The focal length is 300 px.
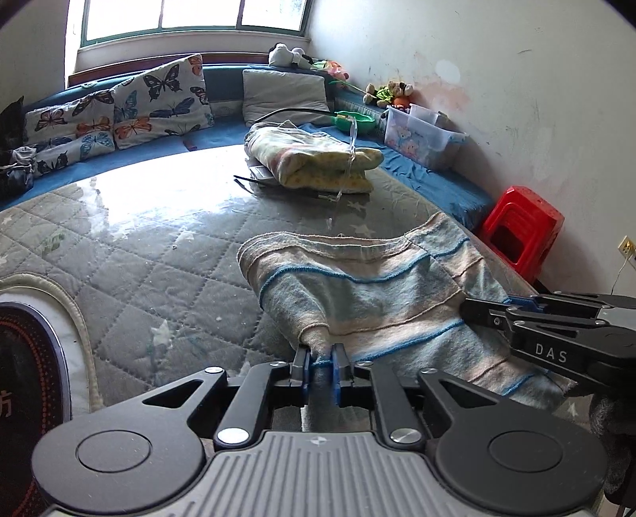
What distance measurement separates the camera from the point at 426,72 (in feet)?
4.889

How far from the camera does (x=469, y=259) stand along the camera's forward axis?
0.205 m

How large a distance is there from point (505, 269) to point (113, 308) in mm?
436

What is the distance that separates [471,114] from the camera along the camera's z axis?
4.511ft

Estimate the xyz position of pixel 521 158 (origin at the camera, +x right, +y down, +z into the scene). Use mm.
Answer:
(1089, -653, 1226)

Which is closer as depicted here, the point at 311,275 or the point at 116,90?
the point at 311,275

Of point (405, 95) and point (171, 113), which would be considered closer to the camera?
point (171, 113)

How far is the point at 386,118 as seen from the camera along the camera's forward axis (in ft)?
5.259

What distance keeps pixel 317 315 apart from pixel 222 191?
260 millimetres

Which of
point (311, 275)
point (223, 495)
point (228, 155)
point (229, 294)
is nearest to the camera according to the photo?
point (223, 495)

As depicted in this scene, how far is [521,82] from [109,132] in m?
2.240

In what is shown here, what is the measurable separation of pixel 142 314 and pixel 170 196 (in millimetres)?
186

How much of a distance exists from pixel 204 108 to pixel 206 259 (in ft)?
5.439

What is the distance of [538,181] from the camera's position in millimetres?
1185

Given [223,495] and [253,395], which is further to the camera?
[253,395]

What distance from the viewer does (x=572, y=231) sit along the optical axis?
1.094 metres

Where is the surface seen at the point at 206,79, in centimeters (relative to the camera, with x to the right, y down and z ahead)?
(-70.5, -123.4, 142.1)

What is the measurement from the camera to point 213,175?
14.57 inches

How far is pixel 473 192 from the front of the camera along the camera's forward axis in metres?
1.387

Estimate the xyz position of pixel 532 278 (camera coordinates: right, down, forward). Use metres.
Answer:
(1.093, -0.004, 1.238)

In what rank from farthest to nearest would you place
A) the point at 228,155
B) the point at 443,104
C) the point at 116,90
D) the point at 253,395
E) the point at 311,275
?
the point at 443,104
the point at 116,90
the point at 228,155
the point at 311,275
the point at 253,395

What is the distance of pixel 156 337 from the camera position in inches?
7.29

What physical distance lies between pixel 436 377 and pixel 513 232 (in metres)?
1.366
